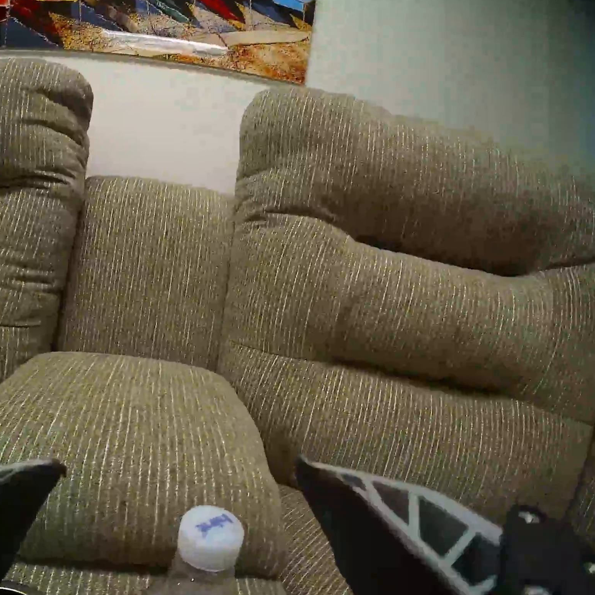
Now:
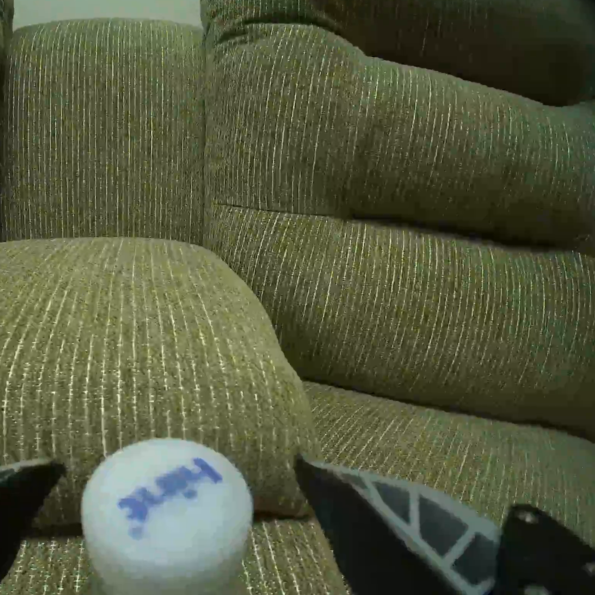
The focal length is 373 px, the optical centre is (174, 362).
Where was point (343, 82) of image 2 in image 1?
[333, 266]
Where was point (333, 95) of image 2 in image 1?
[325, 275]
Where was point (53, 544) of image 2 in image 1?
[109, 576]
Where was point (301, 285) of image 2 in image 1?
[289, 412]
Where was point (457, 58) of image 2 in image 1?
[429, 243]
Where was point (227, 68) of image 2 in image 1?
[250, 243]
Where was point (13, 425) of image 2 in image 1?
[103, 494]
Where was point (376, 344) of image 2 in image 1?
[344, 463]
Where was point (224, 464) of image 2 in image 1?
[233, 518]
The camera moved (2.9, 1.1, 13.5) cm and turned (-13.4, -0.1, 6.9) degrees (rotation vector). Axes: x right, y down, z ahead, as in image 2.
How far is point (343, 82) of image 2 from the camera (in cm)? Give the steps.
Same point in image 1: (333, 266)
Lens distortion: too large to triangulate
Estimated depth ≈ 36.2 cm
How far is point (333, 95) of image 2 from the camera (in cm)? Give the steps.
Same point in image 1: (325, 275)
Lens distortion: too large to triangulate
Estimated depth ≈ 36.5 cm
